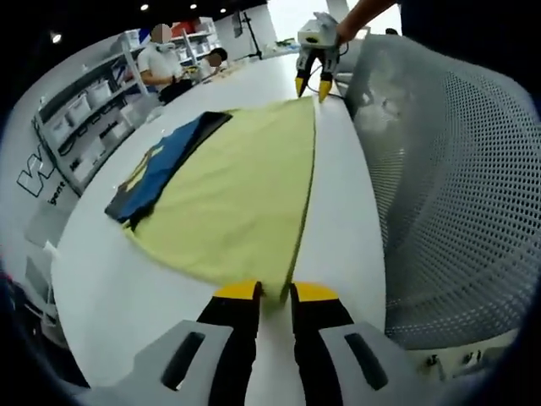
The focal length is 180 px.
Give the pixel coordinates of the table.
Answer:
(101,288)

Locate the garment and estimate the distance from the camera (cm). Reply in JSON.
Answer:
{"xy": [165, 165], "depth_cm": 27.9}

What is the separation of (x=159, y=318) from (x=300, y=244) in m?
0.16

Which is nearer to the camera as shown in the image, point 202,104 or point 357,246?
point 357,246

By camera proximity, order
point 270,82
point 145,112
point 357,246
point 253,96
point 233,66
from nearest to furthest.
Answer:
point 357,246 → point 253,96 → point 270,82 → point 233,66 → point 145,112

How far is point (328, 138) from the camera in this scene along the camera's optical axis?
230 millimetres

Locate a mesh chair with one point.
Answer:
(448, 185)

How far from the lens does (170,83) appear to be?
3.589 feet

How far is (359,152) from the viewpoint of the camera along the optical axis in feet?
0.66

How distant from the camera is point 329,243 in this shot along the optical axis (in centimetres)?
13.9

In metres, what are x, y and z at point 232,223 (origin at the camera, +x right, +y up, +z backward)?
(-0.040, -0.021, -0.172)

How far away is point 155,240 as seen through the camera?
184 mm

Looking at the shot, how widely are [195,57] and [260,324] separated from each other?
13.355 ft

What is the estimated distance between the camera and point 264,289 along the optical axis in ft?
0.41

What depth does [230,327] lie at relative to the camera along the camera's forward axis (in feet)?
0.20

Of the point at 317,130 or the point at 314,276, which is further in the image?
the point at 317,130

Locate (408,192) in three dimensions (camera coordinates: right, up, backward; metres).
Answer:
(0.122, 0.009, -0.128)

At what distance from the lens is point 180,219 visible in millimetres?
196

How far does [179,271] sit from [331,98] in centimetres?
40.7

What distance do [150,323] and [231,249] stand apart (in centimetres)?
12.2
